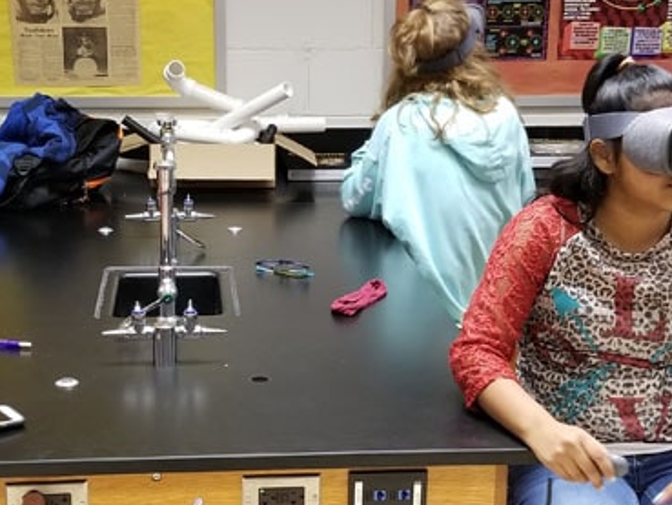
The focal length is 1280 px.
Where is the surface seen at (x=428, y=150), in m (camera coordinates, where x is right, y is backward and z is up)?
(0.20, -2.80, 0.22)

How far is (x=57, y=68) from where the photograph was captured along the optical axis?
12.5 feet

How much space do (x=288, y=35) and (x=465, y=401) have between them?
2.21 m

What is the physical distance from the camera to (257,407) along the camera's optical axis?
5.93 ft

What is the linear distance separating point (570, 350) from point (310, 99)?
6.78ft

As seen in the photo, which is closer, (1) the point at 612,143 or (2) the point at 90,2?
(1) the point at 612,143

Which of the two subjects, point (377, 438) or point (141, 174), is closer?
point (377, 438)

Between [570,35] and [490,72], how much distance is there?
109 centimetres

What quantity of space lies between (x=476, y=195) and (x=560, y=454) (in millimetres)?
1201

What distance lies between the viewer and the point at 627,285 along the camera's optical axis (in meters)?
1.90

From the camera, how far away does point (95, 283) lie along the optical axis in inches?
98.4

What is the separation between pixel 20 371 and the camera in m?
1.93

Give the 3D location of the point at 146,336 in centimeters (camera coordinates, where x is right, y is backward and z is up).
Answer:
(-32, -212, -14)

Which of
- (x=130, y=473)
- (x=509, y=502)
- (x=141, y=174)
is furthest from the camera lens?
(x=141, y=174)

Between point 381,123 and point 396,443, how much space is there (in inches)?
52.8

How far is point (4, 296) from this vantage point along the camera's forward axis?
7.83 feet

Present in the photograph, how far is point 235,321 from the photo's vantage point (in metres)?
2.24

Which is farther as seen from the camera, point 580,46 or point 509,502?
point 580,46

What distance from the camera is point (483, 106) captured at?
2.83 meters

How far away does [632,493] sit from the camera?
74.4 inches

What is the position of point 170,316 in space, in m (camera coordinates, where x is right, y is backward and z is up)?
(-0.28, -2.17, -0.11)

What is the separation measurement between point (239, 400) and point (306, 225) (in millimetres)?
1279

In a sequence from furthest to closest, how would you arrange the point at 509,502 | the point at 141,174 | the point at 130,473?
the point at 141,174 → the point at 509,502 → the point at 130,473
